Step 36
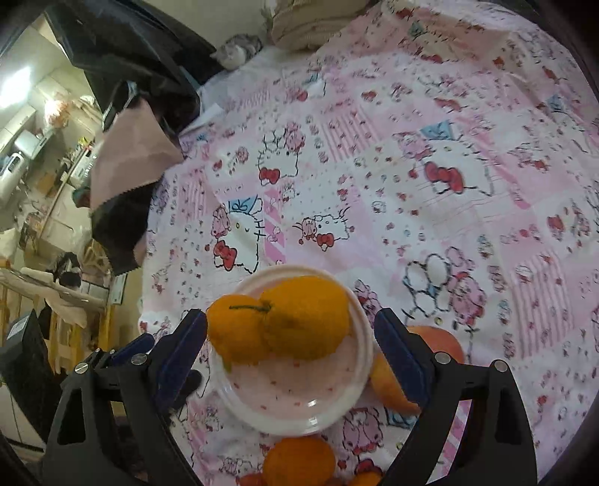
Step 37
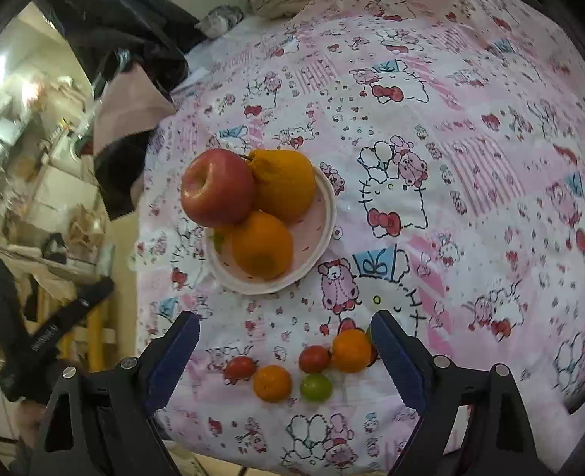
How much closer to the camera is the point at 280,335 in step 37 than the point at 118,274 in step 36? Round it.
25cm
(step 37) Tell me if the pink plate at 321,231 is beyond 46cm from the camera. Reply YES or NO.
NO
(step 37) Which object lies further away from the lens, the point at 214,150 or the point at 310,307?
The point at 310,307
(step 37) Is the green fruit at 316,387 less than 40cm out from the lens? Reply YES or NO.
YES
